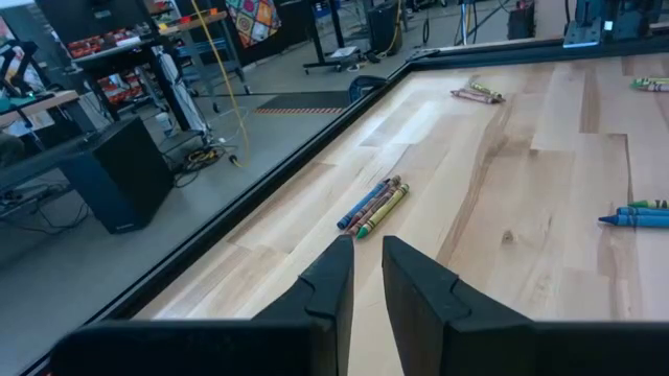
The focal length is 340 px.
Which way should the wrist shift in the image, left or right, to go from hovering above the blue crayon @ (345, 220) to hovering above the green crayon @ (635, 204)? right
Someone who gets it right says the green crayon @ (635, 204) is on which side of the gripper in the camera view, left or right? right
